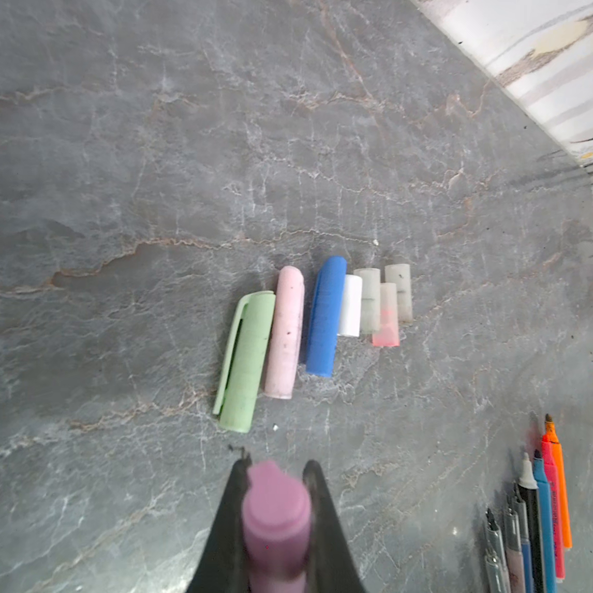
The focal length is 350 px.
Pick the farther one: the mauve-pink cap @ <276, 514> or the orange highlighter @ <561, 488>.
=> the orange highlighter
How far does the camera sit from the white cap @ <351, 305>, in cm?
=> 18.7 cm
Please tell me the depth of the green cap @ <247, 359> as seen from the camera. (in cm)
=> 15.1 cm
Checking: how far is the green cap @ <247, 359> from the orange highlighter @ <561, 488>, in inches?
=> 15.3 in
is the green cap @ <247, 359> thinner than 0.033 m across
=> yes
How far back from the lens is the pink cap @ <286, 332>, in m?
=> 0.162 m
